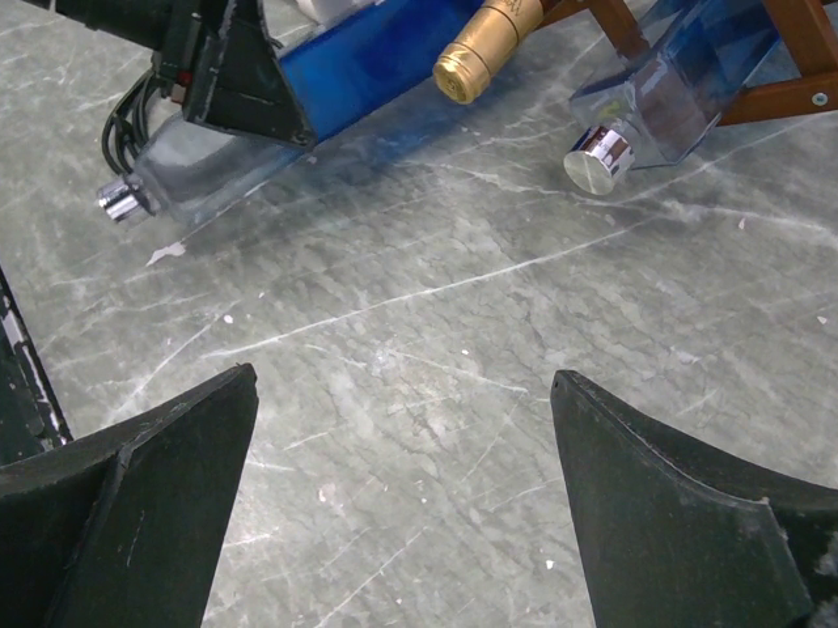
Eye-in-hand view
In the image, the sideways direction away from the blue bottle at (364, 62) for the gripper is right.
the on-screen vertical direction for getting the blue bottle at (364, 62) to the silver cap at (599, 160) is down
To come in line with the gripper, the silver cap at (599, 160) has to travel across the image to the left.
